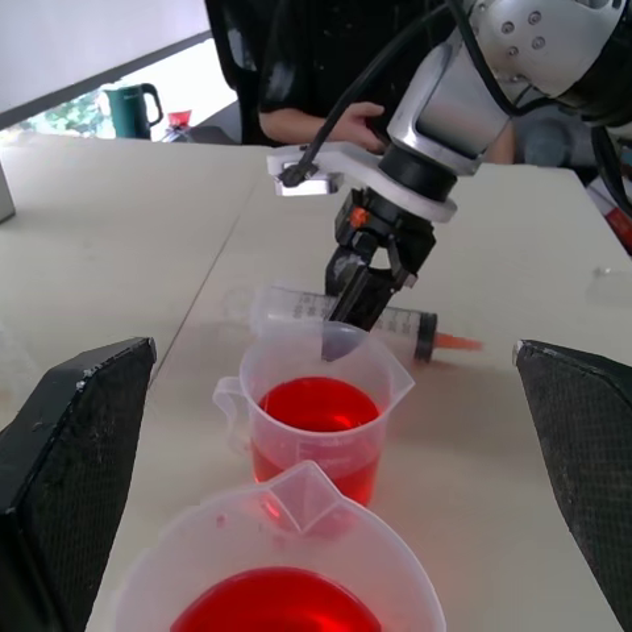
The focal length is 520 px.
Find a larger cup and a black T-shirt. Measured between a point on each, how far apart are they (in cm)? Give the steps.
Larger cup: at (286, 354), depth ≈ 27.7 cm
Black T-shirt: at (324, 40), depth ≈ 91.2 cm
Offset in the image plane ≈ 51.9 cm
Depth offset = 91.2 − 27.7 = 63.5 cm
Straight-line distance = √(offset in the image plane² + depth offset²) = √(51.9² + 63.5²) = 82.0 cm
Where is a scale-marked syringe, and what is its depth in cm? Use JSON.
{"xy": [277, 306], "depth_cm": 40.6}
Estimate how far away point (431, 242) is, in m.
0.313
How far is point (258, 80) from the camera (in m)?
1.148
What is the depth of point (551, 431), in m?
0.087
